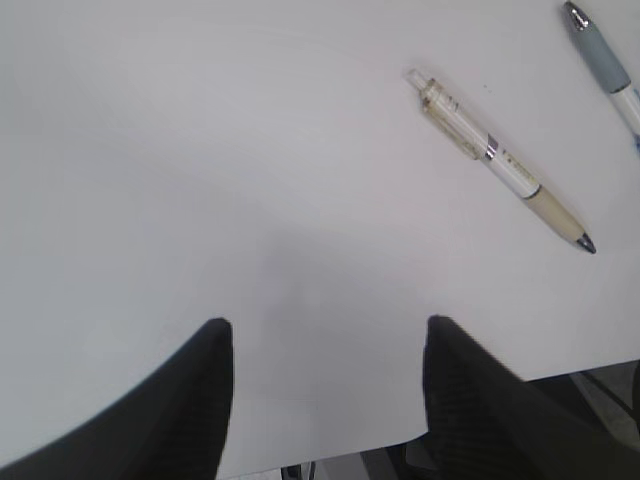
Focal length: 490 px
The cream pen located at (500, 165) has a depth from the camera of 10.7 in.
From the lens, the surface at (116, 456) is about 2.6 in away.
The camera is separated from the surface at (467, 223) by 11.1 in.
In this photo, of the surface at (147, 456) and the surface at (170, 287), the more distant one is the surface at (170, 287).
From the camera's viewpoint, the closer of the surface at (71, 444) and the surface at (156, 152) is the surface at (71, 444).
